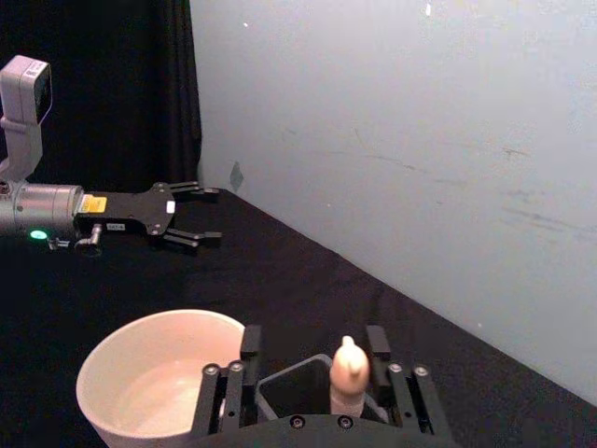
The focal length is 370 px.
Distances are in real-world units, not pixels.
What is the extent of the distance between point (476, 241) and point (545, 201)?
0.283ft

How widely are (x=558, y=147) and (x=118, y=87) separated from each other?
0.919 m

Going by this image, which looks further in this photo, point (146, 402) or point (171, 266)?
point (171, 266)

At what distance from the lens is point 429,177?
1.506 feet

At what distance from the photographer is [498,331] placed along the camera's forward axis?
419mm

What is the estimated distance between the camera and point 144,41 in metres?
0.906

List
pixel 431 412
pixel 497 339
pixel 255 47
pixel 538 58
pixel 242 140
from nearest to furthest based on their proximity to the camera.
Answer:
pixel 431 412 → pixel 538 58 → pixel 497 339 → pixel 255 47 → pixel 242 140

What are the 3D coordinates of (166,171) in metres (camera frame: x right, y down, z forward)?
(-0.362, -0.148, 1.023)

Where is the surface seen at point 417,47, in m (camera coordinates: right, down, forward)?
(0.146, -0.213, 0.439)

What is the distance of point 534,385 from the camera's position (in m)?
0.362

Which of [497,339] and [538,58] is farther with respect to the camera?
[497,339]

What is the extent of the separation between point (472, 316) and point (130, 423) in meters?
0.381

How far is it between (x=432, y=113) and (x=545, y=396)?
32.1 centimetres

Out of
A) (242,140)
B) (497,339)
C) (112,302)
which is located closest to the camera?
(497,339)

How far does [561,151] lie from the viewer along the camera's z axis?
0.339 metres

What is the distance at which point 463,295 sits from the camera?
1.474 ft

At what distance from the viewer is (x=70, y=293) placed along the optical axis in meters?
0.486

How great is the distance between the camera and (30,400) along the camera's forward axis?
32.8 centimetres

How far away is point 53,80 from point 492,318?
0.954 meters

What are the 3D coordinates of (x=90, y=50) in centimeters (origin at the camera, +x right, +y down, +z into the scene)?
(-47.2, -39.9, 83.7)

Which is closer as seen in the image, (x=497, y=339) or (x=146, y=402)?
(x=146, y=402)

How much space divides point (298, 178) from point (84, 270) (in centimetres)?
38.3

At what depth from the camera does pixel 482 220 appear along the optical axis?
412mm
